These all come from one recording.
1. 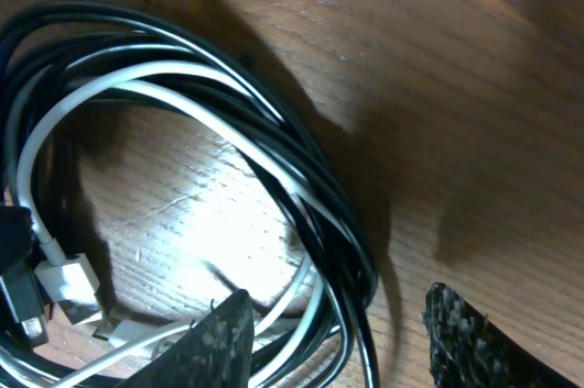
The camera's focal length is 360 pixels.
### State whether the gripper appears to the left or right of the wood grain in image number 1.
left

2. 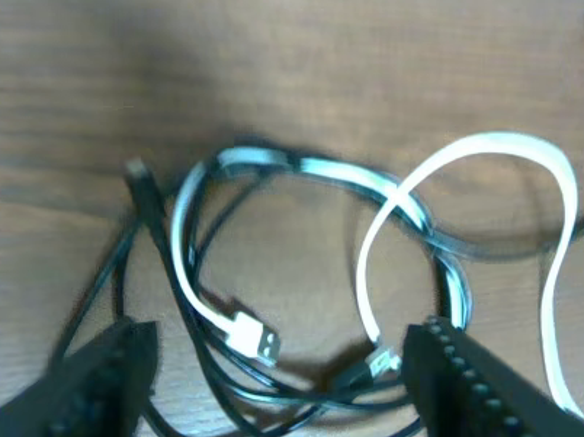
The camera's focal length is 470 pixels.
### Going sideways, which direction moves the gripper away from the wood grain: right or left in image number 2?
right

